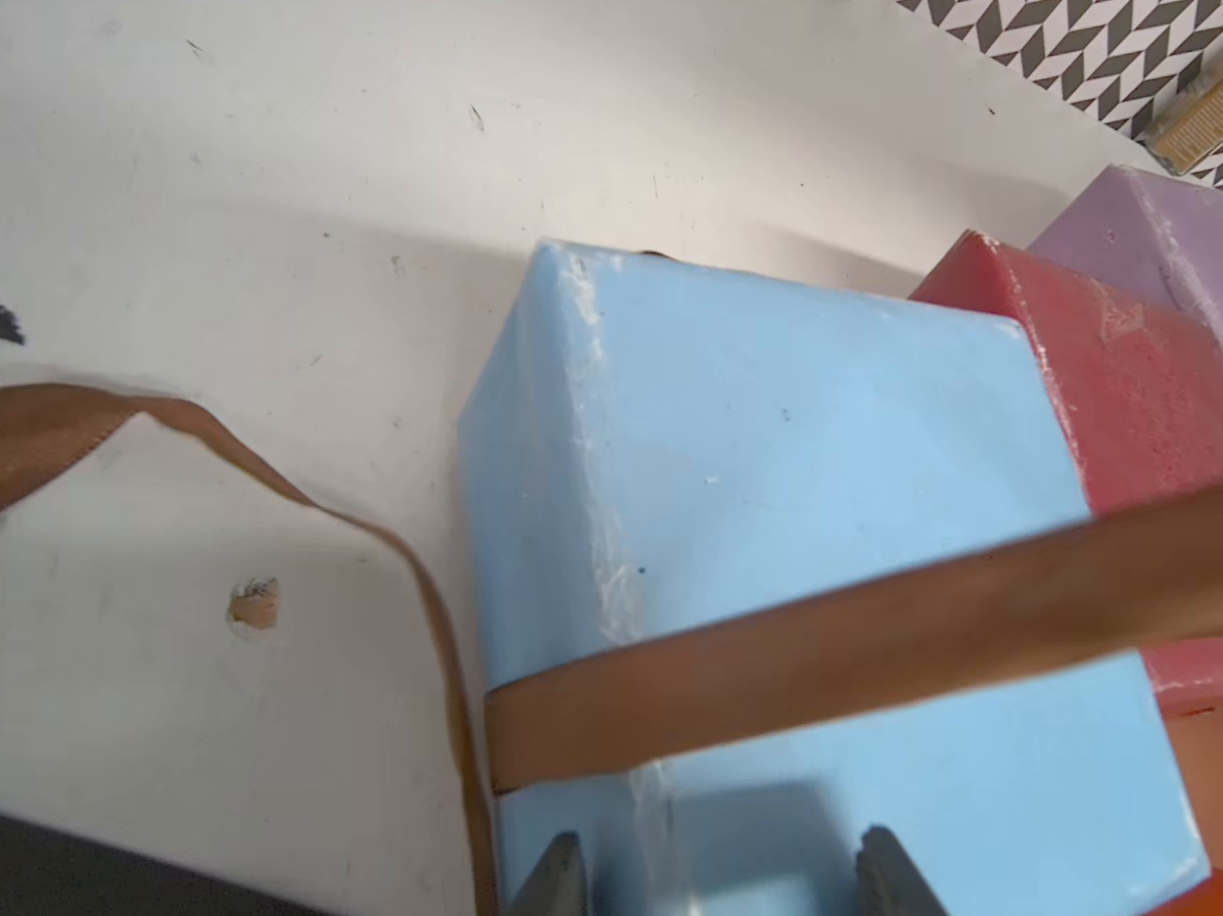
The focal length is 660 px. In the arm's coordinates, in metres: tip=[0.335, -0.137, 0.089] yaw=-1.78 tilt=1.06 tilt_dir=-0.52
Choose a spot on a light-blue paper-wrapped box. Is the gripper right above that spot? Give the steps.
Light-blue paper-wrapped box: at (732, 440)
Going straight down, the gripper lands at: (668, 831)
Offset right in the picture ≈ 0.010 m
Offset up in the picture ≈ 0.059 m
Picture right, in the arm's axes = (cos(yaw), sin(yaw)) = (cos(-1.78), sin(-1.78)) = (-0.208, -0.978)
Picture up, in the arm's axes = (-sin(yaw), cos(yaw)) = (0.978, -0.208)
Move = offset right × picture right + offset up × picture up = 0.010 × (-0.208, -0.978) + 0.059 × (0.978, -0.208) = (0.056, -0.022) m
Target = tip + move = (0.335, -0.137) + (0.056, -0.022) = (0.391, -0.159) m
Length of the move = √(0.056² + (-0.022)²) = 0.060 m
Lined up (within 0.02 m)? 0.060 ≥ 0.02, so no
